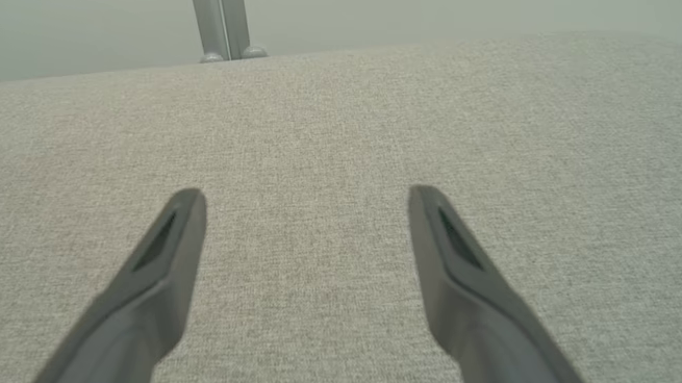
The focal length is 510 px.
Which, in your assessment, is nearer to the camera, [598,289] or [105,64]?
[598,289]

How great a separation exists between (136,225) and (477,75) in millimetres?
256

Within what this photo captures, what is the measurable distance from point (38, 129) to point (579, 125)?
34.5cm

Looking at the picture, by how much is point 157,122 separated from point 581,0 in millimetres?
653

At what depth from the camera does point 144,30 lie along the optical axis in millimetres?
667

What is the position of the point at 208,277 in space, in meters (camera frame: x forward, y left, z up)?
(0.223, 0.058, -0.038)

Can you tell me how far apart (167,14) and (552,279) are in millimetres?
606

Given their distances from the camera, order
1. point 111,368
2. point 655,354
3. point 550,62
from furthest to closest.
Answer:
point 550,62 > point 655,354 > point 111,368

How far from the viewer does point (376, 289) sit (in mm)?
220

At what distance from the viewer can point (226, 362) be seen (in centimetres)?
19.4

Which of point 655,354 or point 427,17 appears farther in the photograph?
point 427,17

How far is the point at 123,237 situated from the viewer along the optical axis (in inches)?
9.48

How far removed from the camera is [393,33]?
72.6 cm

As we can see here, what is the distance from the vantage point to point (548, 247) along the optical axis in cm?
23.9

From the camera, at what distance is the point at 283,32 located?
0.700m

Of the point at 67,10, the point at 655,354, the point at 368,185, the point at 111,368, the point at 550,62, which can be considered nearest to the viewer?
the point at 111,368

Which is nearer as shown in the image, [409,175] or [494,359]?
[494,359]

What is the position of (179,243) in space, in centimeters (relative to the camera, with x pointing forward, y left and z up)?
(9.2, 3.0, -1.0)

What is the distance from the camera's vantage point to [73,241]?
0.240 m

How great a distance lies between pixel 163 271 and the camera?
0.276ft

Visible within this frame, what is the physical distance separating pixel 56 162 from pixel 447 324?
0.278 meters

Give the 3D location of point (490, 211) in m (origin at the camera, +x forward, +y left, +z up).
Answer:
(0.255, -0.071, -0.010)
